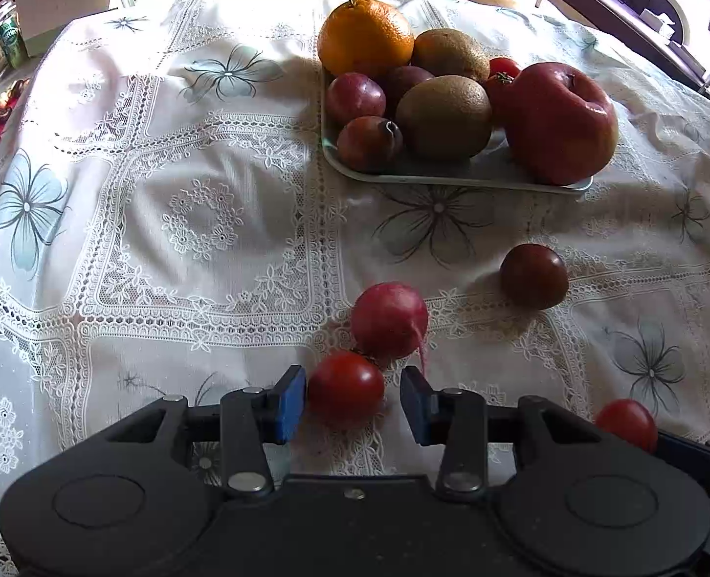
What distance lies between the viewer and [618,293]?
0.199m

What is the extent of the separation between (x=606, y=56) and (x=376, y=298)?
55.2 centimetres

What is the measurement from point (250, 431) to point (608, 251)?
0.250m

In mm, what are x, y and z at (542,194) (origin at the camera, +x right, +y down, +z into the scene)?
(121, -61, 209)

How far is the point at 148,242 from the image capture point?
177 millimetres

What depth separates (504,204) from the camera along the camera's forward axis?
0.208 m

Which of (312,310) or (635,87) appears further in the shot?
(635,87)

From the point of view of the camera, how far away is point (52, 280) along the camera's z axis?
0.486 ft

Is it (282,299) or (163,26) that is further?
(163,26)

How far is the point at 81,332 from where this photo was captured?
0.140m

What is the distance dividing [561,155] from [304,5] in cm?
31.0

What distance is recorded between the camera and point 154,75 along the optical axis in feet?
0.697

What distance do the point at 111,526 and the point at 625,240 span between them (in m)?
0.309

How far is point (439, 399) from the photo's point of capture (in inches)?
4.08

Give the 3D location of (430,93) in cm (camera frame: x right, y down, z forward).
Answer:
(4.1, -10.8, 17.9)

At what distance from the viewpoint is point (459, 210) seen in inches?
8.09

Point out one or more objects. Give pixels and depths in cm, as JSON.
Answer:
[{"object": "dark plum", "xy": [534, 275], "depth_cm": 17.8}, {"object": "pink radish", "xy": [388, 318], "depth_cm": 16.2}, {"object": "tray", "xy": [451, 179], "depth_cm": 19.4}, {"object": "big red apple", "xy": [561, 121], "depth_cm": 16.3}]

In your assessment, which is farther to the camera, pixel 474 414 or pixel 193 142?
pixel 193 142
